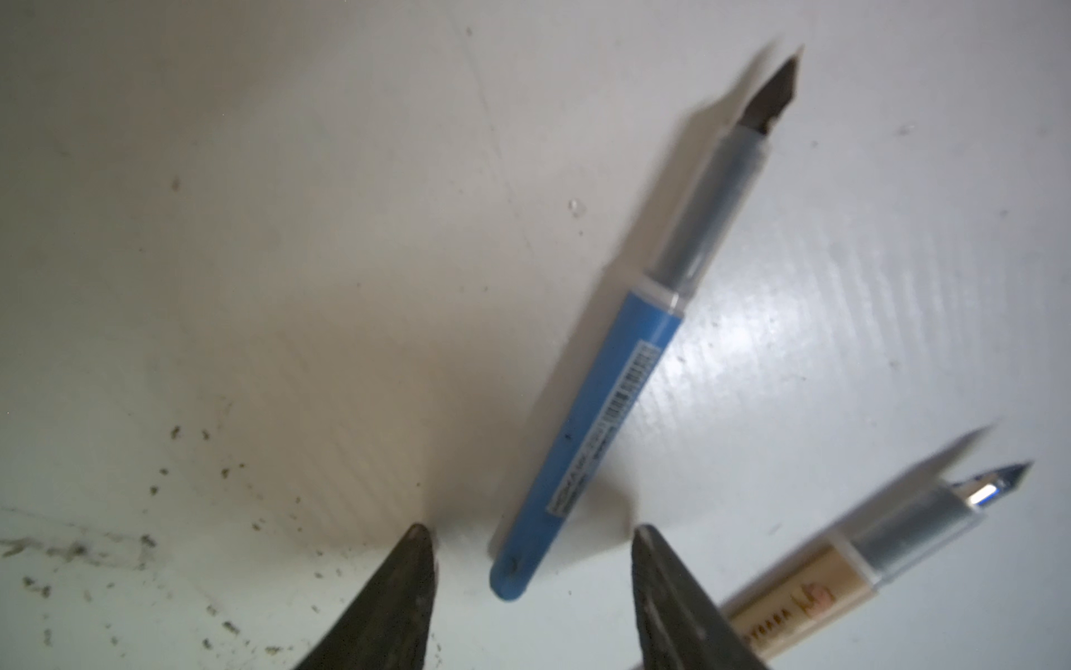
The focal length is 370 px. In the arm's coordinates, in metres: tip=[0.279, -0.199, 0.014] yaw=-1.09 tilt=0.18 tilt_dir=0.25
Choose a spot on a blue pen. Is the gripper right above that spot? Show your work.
Blue pen: pixel (603, 406)
Where the gripper would land: (531, 550)
Offset right in the picture ≈ 0.015 m
Offset up in the picture ≈ 0.040 m
Picture right, in the arm's axes = (cos(yaw), sin(yaw)) = (cos(-1.09), sin(-1.09)) = (0.462, -0.887)
Picture up, in the arm's axes = (-sin(yaw), cos(yaw)) = (0.887, 0.462)
Move = offset right * picture right + offset up * picture up = 0.015 * (0.462, -0.887) + 0.040 * (0.887, 0.462) = (0.042, 0.005) m
New position = tip + move = (0.279, -0.199) + (0.042, 0.005) = (0.321, -0.194) m
Length of the move = sqrt(0.042^2 + 0.005^2) = 0.042 m
Lined up (within 0.02 m)? 0.042 >= 0.02, so no
